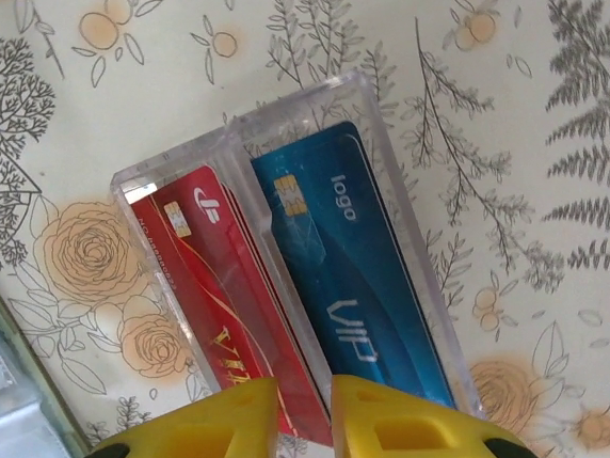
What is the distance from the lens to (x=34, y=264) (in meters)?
0.150

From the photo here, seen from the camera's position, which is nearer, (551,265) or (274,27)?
(274,27)

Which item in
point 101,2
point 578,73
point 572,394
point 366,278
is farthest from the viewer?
point 572,394

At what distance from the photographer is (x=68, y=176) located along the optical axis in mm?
147

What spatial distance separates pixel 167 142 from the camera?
0.149 meters

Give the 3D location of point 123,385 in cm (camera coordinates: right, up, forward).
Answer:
(-7.2, -6.2, 16.1)

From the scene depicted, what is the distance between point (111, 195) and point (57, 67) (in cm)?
4.6

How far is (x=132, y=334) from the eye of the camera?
0.158 m

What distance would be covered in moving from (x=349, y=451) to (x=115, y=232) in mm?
121

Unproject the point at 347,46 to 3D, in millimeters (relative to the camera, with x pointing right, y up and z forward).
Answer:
(15, 66, 151)

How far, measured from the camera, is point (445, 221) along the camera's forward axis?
165mm

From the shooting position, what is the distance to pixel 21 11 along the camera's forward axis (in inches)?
5.41

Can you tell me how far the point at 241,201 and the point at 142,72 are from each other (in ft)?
0.240

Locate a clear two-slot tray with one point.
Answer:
(412, 232)

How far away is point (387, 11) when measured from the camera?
0.493 ft

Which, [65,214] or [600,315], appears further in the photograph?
[600,315]

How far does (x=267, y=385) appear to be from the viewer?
0.083m

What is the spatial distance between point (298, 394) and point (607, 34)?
175 millimetres
